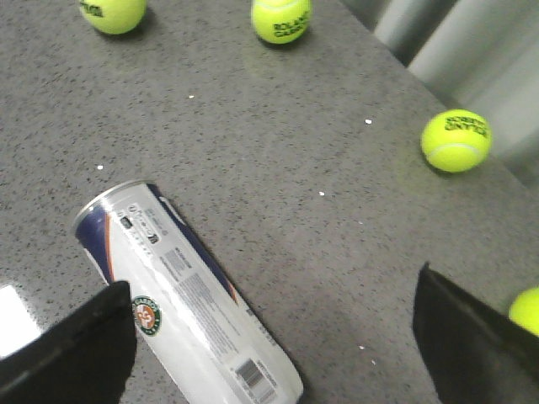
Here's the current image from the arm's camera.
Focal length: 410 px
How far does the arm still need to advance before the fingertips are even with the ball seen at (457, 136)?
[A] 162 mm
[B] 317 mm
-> B
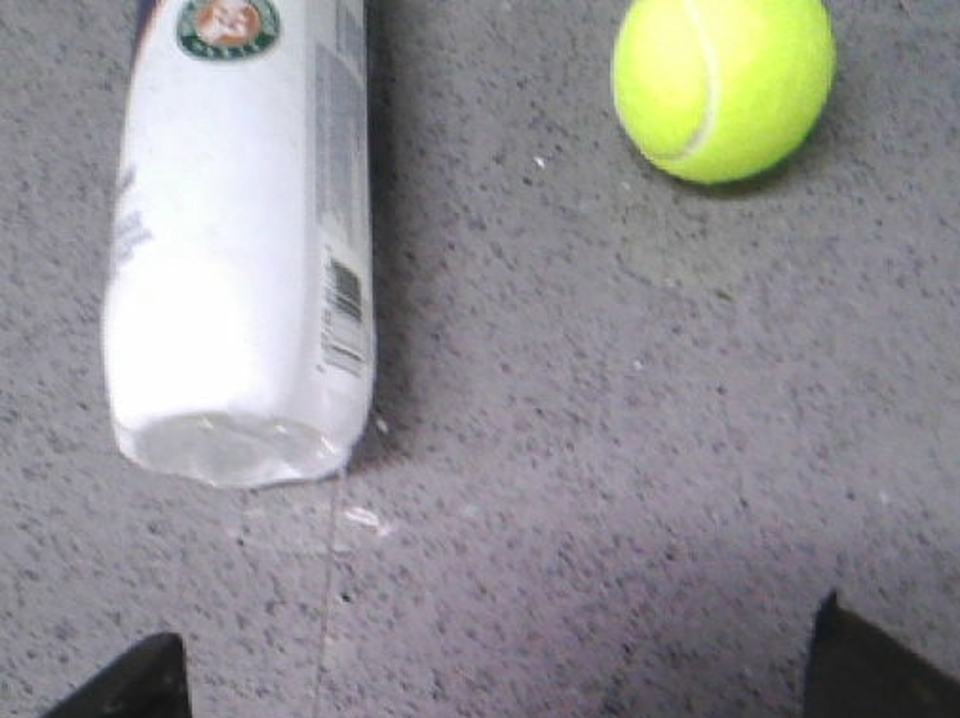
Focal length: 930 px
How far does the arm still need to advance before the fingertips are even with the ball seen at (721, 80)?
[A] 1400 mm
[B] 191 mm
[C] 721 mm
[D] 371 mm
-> B
